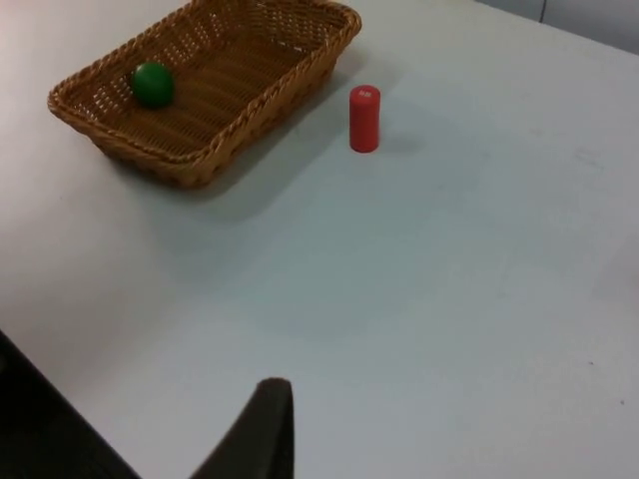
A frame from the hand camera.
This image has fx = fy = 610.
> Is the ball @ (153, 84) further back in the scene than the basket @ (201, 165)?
Yes
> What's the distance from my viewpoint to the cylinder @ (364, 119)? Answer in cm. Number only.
58.2
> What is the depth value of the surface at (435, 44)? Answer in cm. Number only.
74.0
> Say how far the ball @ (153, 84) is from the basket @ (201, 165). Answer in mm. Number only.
157
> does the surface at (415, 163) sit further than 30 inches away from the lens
No
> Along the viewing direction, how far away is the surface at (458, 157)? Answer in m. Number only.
0.603
